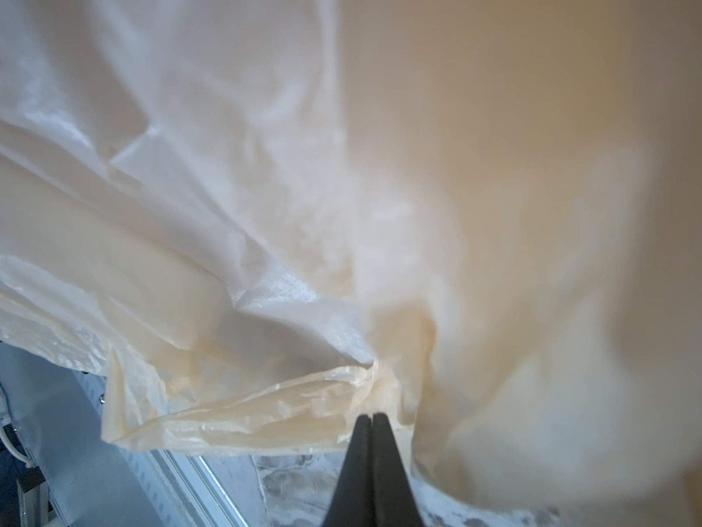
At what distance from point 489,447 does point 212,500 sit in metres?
0.235

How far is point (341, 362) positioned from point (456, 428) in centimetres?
5.4

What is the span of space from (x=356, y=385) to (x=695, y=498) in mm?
112

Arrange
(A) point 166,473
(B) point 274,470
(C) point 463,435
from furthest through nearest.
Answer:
(A) point 166,473, (B) point 274,470, (C) point 463,435

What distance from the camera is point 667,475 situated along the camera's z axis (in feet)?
0.265

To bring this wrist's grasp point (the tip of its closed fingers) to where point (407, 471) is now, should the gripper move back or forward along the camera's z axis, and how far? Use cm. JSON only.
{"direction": "forward", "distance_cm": 2.8}

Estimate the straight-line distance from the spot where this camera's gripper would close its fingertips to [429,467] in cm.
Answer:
4.4

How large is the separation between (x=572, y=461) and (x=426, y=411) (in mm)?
50

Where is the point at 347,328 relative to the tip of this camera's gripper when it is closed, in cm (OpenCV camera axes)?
(-0.9, -2.4, 3.2)

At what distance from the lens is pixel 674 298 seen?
7.5 cm

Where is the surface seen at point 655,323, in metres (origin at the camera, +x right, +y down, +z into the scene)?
(0.086, 0.016, 0.077)

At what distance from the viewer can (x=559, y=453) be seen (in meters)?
0.095

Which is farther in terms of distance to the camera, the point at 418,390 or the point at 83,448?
the point at 83,448

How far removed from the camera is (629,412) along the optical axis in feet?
0.273

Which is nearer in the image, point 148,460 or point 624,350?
point 624,350

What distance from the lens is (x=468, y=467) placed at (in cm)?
11.2

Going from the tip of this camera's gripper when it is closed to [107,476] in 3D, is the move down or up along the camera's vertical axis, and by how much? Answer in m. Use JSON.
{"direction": "down", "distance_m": 0.179}

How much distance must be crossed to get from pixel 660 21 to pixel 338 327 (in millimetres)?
131

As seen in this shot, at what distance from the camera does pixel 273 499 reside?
194 millimetres

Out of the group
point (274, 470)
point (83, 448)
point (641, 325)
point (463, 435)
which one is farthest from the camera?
point (83, 448)

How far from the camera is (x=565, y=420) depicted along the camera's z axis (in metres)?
0.092

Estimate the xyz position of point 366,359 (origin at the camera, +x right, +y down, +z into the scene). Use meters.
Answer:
(0.007, 0.038, 0.127)

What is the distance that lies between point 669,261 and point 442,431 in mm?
89

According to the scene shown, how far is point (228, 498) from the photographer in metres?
0.225

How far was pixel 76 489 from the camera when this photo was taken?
45.6cm

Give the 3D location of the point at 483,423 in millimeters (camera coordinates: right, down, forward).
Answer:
(49, 55, 106)
